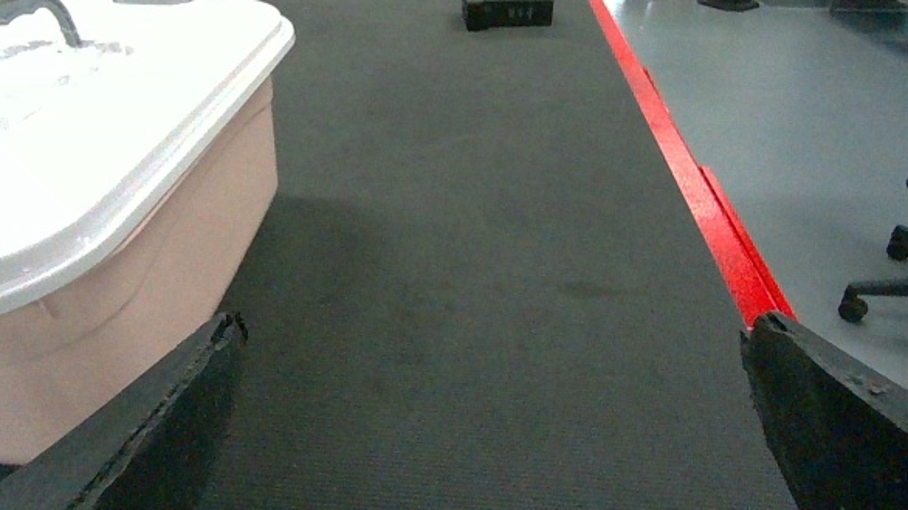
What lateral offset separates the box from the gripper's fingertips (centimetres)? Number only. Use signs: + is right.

-15.0

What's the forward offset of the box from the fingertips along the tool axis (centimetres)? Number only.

12.4

